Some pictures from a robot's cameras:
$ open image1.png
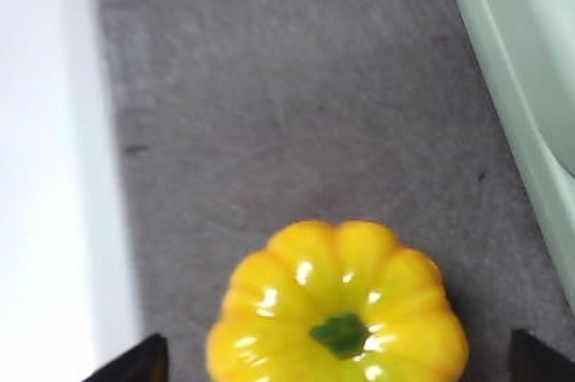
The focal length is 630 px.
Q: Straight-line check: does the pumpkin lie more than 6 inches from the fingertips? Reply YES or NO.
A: NO
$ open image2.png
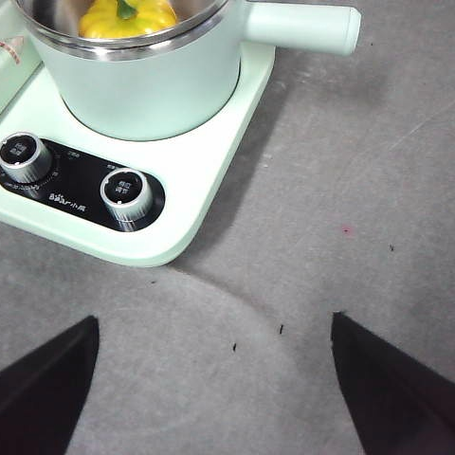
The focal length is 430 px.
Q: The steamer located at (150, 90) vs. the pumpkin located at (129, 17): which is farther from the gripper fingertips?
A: pumpkin
